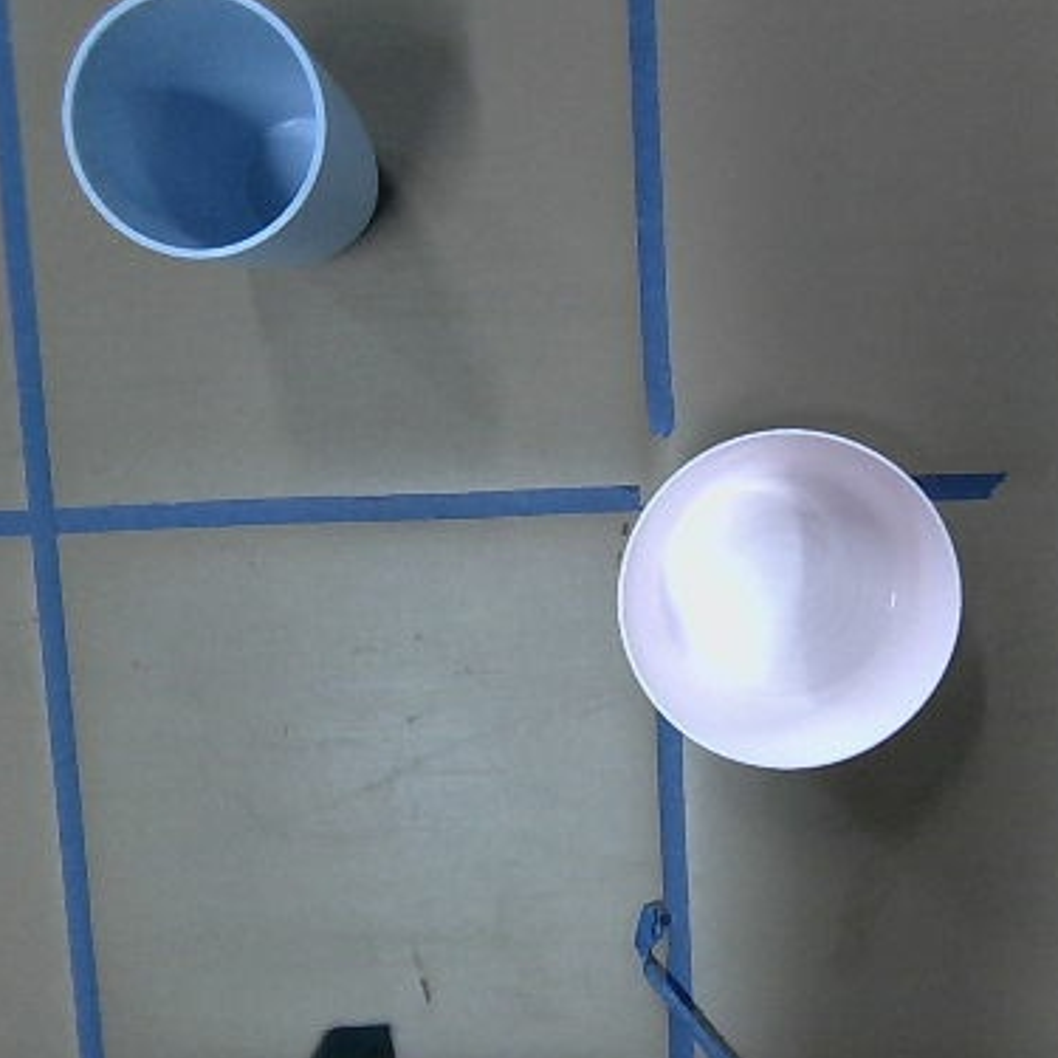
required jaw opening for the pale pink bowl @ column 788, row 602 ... 12.0 cm
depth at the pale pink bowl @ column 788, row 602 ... 49.6 cm
